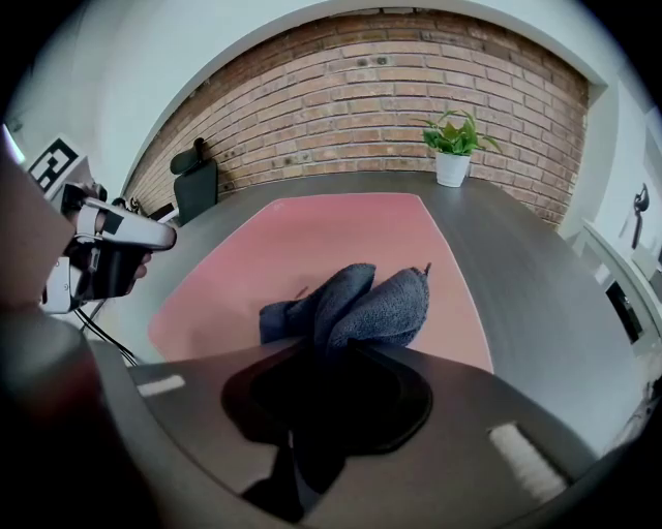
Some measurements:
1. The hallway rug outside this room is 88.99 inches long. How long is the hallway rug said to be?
The hallway rug is said to be 88.99 inches long.
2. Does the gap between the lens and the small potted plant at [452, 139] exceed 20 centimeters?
Yes.
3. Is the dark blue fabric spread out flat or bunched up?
Bunched up
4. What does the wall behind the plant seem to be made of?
It seems to be made of bricks with mortar between them.
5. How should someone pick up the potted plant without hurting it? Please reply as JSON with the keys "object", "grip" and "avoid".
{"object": "potted plant", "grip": "hold the white pot by its sides and keep it level", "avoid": "pulling or squeezing the leaves"}
